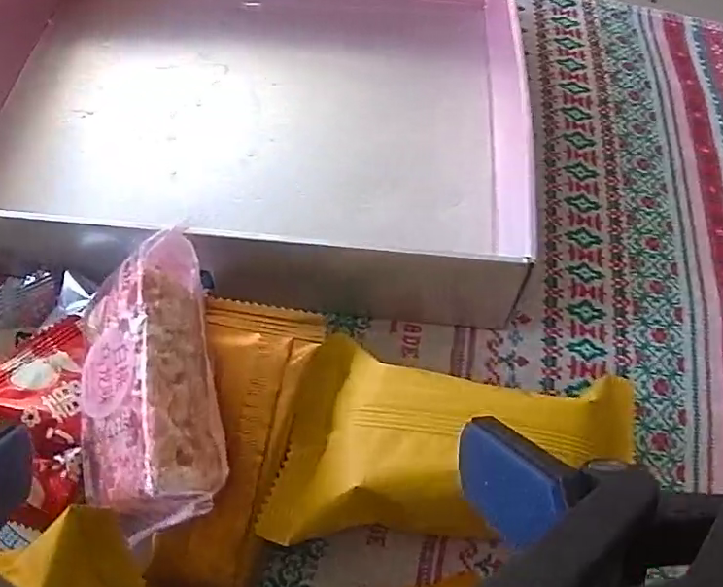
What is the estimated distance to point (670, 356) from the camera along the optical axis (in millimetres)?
266

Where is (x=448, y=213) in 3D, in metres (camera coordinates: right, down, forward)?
(0.036, -0.033, 0.295)

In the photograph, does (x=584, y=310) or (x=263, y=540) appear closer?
(x=263, y=540)

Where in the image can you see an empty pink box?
[508,85]

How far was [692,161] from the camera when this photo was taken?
1.045ft

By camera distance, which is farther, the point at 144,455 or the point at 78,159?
the point at 78,159

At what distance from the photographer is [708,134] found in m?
0.328

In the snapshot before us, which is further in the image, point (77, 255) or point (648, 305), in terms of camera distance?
point (648, 305)

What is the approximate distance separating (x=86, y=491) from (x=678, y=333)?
22.4 cm

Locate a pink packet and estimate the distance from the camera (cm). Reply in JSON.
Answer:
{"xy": [153, 377], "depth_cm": 19.3}

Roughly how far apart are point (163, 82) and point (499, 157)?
164 mm

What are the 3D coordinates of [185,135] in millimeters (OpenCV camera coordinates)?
(-79, -71, 314)

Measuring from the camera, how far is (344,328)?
267mm

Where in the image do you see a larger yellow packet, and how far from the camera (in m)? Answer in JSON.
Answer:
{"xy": [434, 434], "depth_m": 0.205}

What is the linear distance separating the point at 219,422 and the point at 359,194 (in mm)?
132

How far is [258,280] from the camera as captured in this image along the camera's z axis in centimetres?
25.3

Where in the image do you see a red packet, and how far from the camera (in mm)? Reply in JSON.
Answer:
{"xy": [37, 388], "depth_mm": 209}

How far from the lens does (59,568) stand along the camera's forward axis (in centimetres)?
16.5

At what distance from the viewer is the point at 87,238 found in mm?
242

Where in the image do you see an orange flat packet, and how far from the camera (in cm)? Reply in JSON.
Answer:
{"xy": [251, 416], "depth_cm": 21.5}

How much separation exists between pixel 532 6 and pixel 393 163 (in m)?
0.144

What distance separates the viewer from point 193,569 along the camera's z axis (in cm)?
20.4
